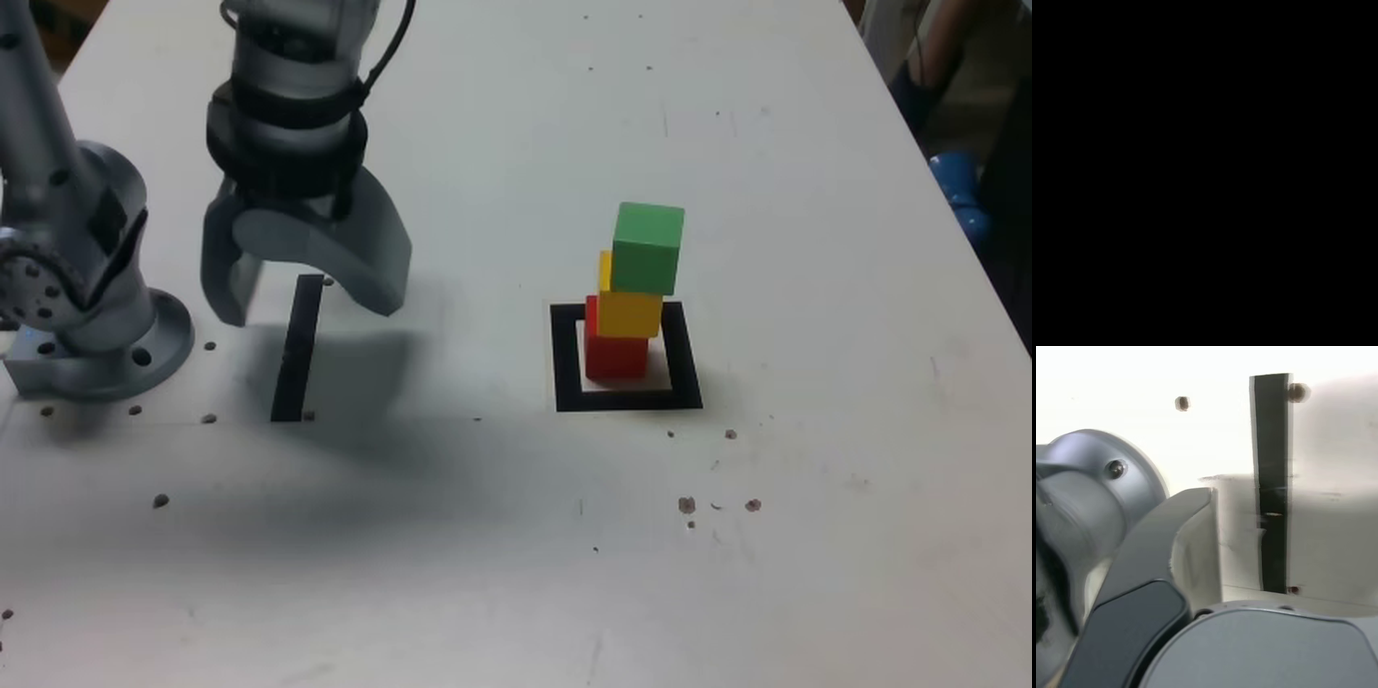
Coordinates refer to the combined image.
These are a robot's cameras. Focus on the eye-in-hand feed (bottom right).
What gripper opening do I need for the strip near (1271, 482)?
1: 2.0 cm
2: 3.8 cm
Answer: 1
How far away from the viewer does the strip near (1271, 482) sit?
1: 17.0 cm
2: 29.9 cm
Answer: 1
